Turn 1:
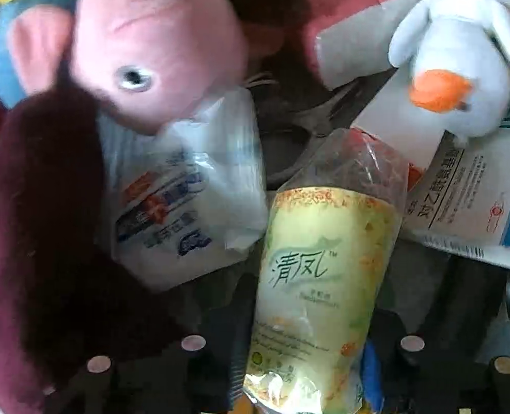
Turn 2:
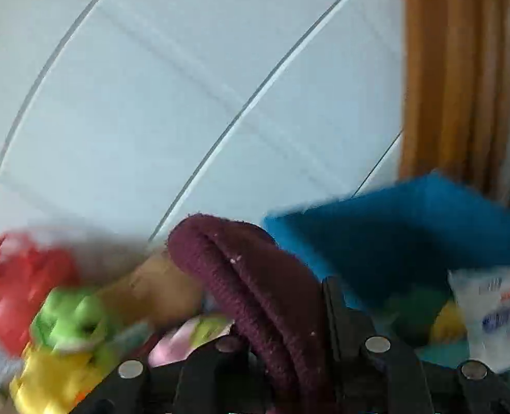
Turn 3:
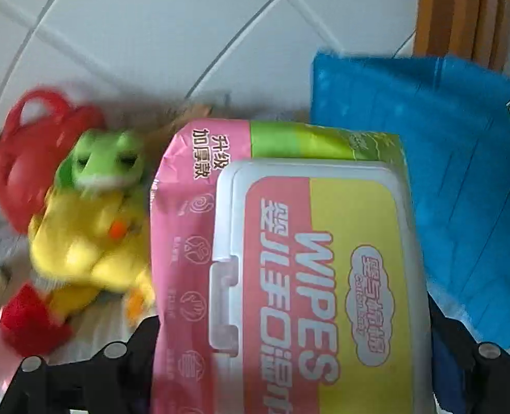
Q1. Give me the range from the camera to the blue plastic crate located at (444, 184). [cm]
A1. It's 33.0 cm away.

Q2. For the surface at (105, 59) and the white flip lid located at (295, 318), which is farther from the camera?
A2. Probably the surface at (105, 59).

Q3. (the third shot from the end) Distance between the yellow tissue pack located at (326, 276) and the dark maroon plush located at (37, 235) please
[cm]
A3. About 11.8 cm, straight-line.

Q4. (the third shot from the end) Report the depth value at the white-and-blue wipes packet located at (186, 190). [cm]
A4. Roughly 13.4 cm.

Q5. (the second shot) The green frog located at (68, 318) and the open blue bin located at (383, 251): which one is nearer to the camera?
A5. The green frog is nearer the lens.

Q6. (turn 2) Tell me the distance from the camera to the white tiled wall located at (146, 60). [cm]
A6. It's 58.3 cm away.

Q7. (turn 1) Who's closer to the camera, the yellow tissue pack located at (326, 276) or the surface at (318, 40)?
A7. The yellow tissue pack located at (326, 276), I think.

